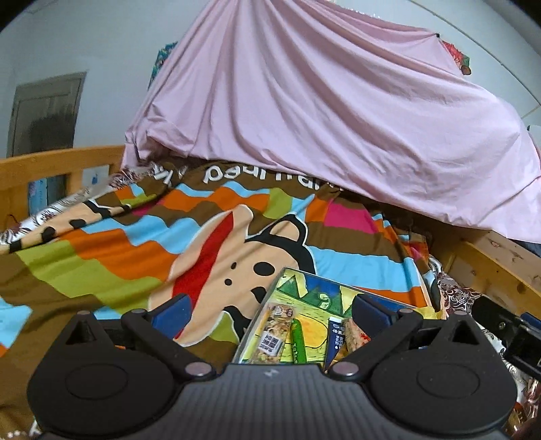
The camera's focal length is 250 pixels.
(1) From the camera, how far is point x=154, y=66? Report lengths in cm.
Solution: 86.7
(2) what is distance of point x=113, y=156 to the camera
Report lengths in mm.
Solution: 612
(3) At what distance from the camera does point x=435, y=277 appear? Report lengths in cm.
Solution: 56.6
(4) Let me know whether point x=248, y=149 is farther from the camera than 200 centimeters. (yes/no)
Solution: No.
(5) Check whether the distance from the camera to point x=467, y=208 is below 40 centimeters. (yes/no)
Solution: No.
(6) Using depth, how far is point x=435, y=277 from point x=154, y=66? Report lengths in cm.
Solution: 135.7
